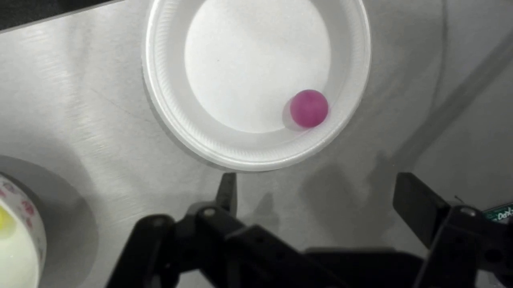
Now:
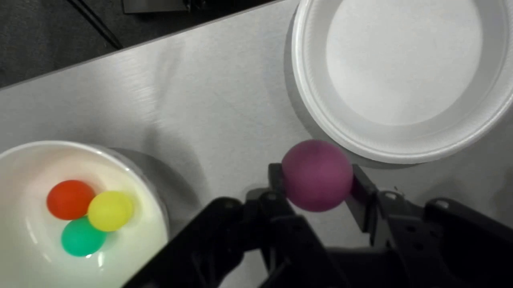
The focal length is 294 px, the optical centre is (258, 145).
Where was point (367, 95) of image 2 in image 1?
[254, 90]
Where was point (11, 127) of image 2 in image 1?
out of view
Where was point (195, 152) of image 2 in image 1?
[77, 152]
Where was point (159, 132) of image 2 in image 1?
[31, 133]
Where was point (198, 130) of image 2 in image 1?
[78, 129]
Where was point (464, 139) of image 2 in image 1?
[338, 130]
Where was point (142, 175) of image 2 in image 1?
[3, 186]
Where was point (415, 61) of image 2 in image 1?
[297, 57]
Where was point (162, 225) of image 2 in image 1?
[32, 238]
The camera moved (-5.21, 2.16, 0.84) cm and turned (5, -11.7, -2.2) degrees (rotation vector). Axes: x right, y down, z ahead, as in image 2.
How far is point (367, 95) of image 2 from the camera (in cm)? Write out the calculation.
In image 1: (254, 90)
Lens distortion: small
With the camera's turn undone = (254, 90) rotated by (-5, 11.7, 2.2) degrees = (316, 117)
Disparity in x = 316 - 367 = -51 px
Pixels from centre = 316 - 258 = 58 px
Depth = (focal length * move right - pixels from centre * move ahead) / disparity = (294 * (-5.21) - 58 * 0.84) / (-51) = (-1531.74 - 48.72) / (-51) = -1580.46 / (-51) = 31.0 cm
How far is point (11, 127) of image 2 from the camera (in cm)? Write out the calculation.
In image 1: out of view, so can't triangulate
Depth ~ 31.3 cm
